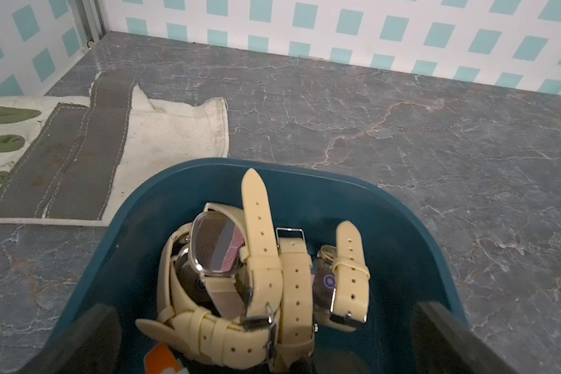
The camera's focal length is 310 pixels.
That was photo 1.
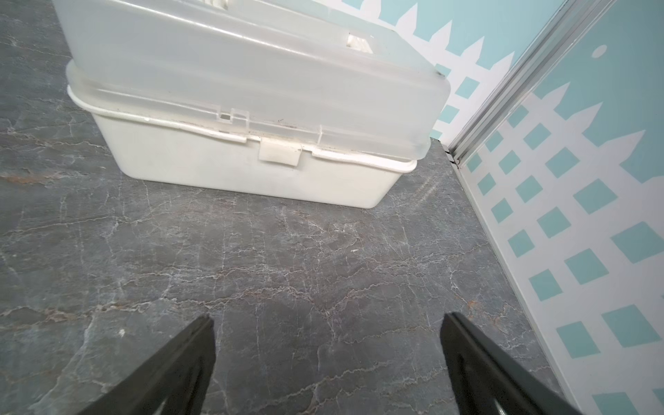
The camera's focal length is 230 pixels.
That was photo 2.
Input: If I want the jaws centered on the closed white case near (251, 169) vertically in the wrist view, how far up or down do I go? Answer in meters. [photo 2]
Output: 0.018 metres up
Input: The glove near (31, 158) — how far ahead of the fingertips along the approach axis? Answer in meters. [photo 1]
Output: approx. 0.156 metres
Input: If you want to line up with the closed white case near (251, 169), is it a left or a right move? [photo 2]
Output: left
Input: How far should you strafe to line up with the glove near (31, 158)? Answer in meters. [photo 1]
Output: 0.185 metres left
